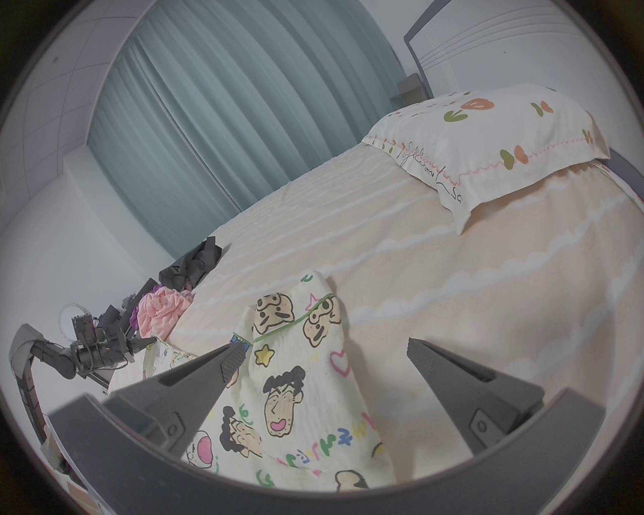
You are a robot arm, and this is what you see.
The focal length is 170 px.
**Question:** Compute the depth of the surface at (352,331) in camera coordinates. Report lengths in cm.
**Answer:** 14.2 cm.

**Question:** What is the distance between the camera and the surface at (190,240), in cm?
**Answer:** 179.8 cm.

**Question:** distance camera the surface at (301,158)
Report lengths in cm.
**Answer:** 118.6 cm.

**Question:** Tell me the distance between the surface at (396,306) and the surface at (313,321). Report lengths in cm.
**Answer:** 8.3 cm.

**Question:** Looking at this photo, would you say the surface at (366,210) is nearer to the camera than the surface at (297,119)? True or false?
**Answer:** True.

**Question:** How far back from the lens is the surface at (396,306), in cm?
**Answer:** 13.6 cm.

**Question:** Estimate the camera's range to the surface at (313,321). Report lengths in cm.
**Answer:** 17.0 cm.

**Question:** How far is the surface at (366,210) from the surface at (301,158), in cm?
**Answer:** 114.9 cm.

